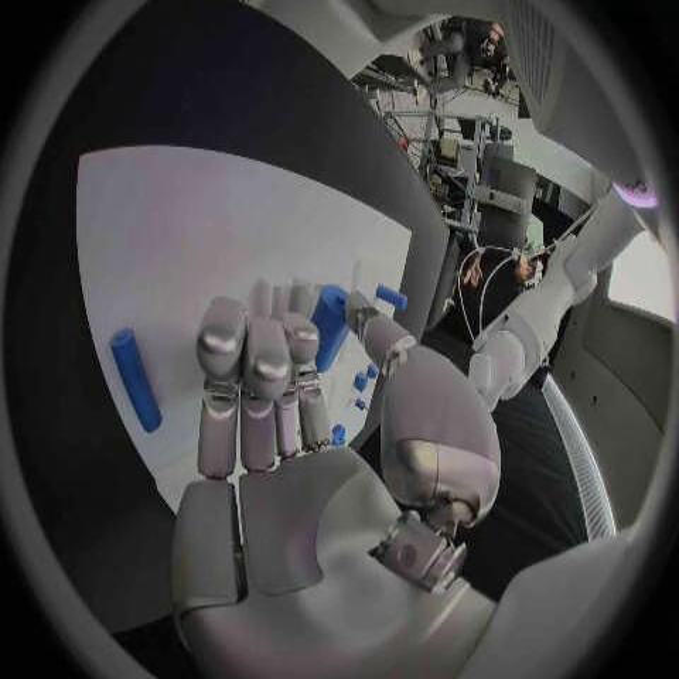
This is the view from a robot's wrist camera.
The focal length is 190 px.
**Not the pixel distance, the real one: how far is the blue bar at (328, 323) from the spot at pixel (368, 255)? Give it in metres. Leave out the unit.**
0.108

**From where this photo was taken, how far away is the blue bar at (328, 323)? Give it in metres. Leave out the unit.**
0.153

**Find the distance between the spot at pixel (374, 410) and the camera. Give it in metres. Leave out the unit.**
0.507

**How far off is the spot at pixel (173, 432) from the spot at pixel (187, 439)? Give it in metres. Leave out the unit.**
0.014

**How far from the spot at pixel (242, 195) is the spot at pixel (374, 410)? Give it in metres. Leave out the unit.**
0.500

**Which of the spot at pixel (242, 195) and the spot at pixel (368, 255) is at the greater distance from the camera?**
spot at pixel (368, 255)

